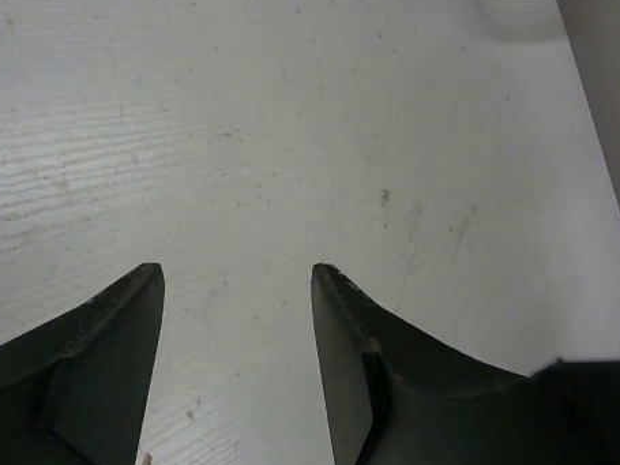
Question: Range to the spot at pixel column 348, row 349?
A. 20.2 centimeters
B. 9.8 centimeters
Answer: B

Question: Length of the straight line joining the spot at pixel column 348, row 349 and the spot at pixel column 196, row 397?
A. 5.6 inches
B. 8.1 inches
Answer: A

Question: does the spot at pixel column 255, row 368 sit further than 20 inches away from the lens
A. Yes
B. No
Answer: B

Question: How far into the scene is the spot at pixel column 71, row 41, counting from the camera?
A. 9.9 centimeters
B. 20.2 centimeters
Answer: B

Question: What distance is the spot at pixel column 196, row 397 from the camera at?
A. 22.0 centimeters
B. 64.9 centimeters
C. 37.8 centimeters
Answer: A

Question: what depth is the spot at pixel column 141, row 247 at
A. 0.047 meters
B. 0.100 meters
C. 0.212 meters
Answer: C

